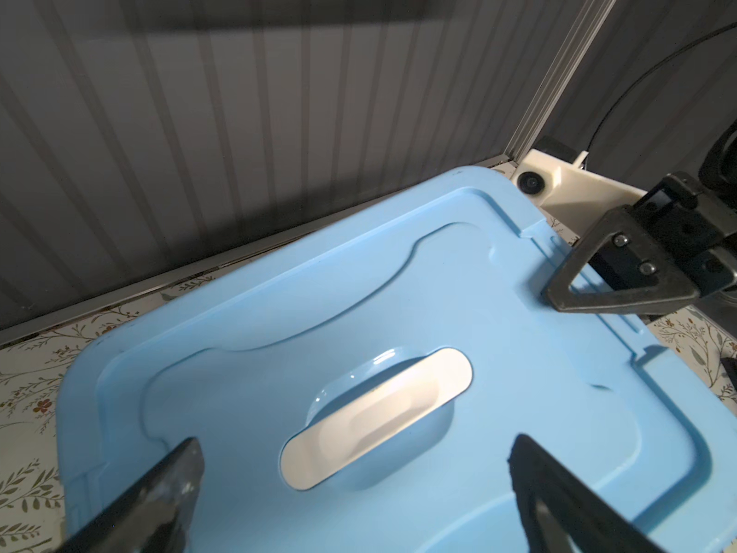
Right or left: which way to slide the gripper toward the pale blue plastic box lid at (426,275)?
right

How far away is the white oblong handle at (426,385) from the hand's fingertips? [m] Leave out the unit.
0.097

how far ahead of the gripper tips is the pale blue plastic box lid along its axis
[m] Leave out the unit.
0.122

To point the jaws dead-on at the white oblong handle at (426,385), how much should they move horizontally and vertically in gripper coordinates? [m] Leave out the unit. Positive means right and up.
[0.043, -0.046]

